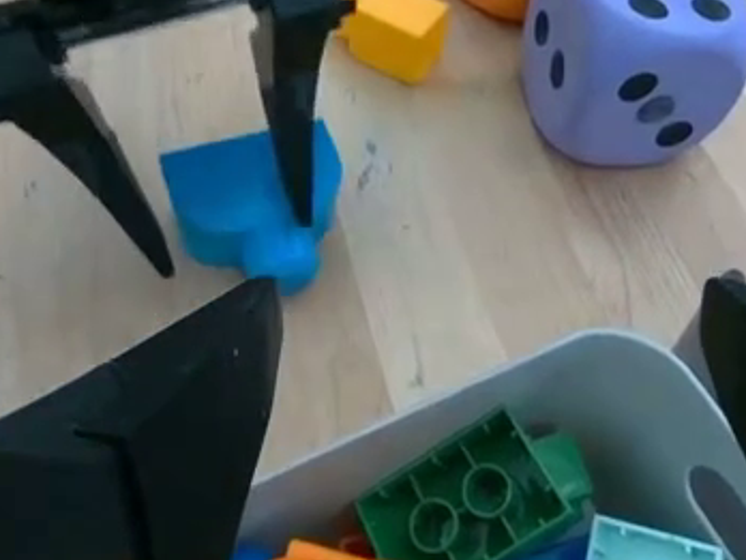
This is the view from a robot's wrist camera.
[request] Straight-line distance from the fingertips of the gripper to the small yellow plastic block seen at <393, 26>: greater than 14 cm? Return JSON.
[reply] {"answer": true}
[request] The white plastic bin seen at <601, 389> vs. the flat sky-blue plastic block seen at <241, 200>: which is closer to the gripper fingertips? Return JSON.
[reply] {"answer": "white plastic bin"}
